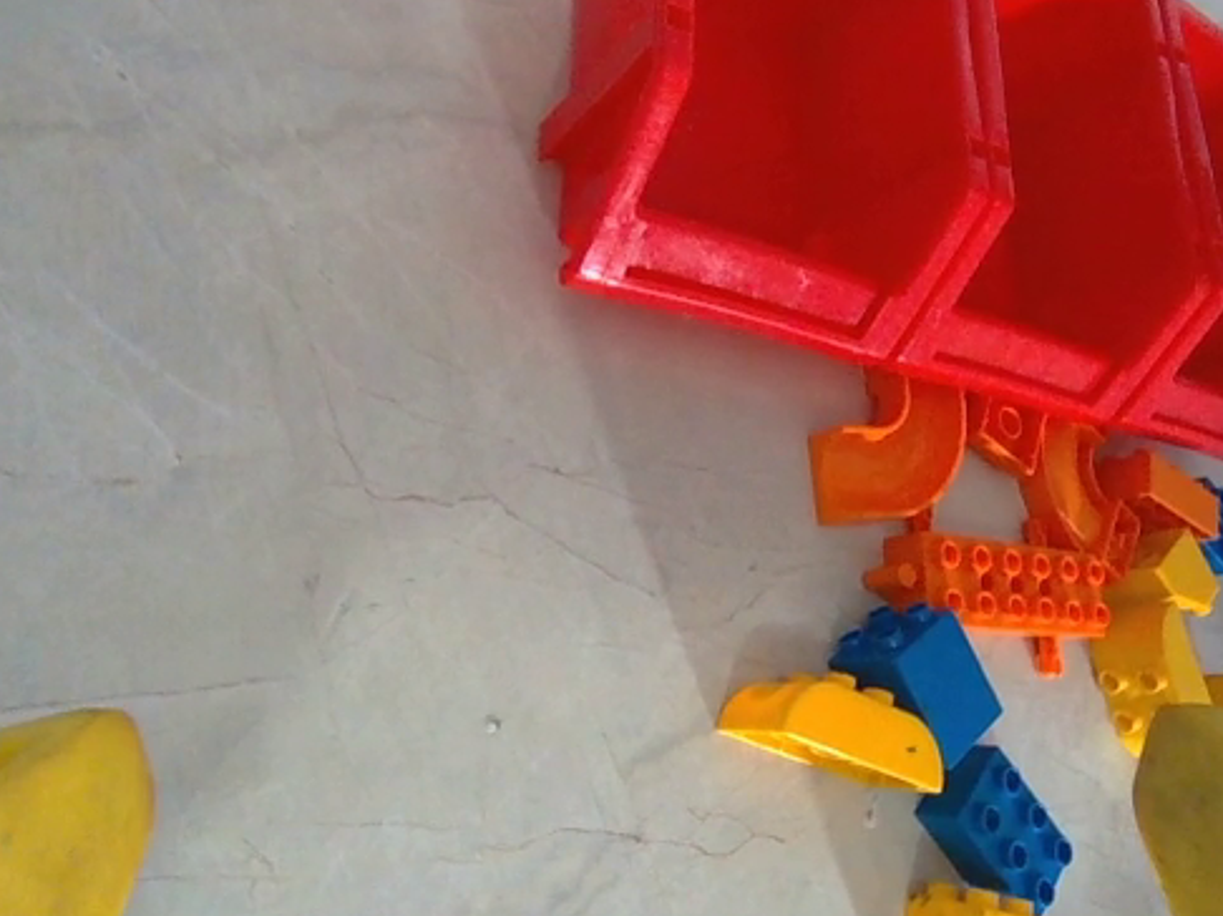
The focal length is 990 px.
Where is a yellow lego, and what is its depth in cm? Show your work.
Location: (824, 723)
Edge pixels: (741, 691), (940, 756)
Apparent size = √((940 - 741)² + (756 - 691)²) = 209 px
Real size ≈ 6.4 cm
Distance = focal length × real size / apparent size = 990 × 6.4 / 209 = 30.3 cm
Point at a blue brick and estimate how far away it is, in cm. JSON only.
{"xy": [917, 655], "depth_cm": 30.5}
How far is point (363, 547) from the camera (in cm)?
25.6
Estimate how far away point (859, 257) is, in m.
0.336
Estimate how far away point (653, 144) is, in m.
0.259
